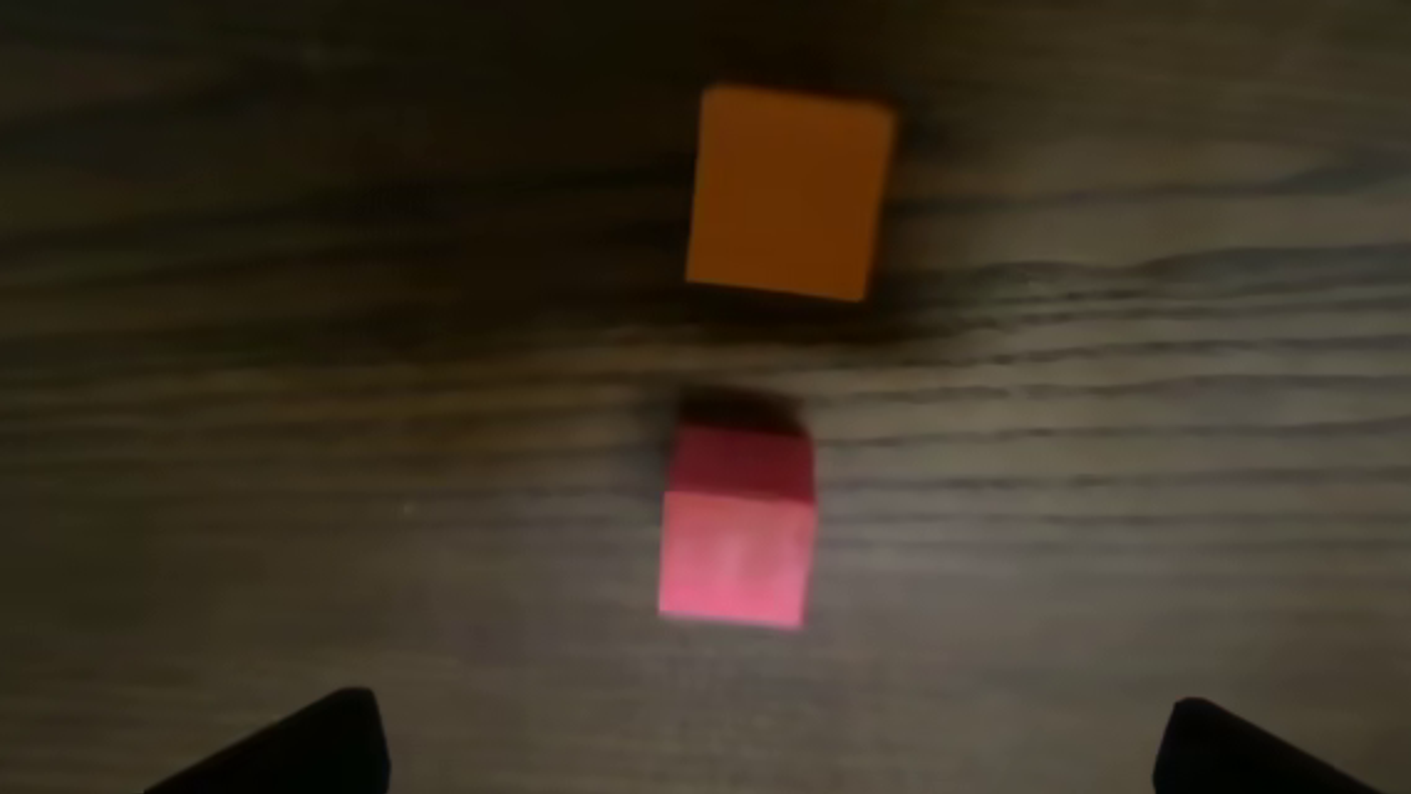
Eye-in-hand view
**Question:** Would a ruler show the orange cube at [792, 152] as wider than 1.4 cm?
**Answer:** yes

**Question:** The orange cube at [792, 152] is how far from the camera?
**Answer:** 11 cm

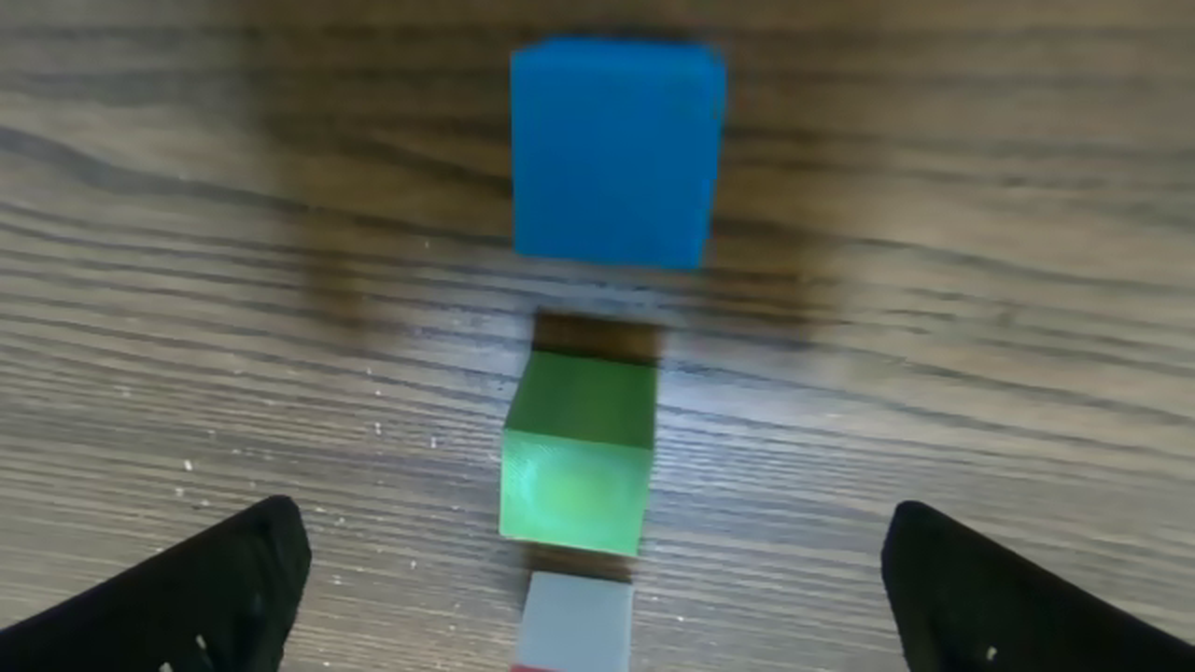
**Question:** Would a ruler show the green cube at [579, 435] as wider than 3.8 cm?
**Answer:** no

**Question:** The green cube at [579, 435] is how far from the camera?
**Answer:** 10 cm

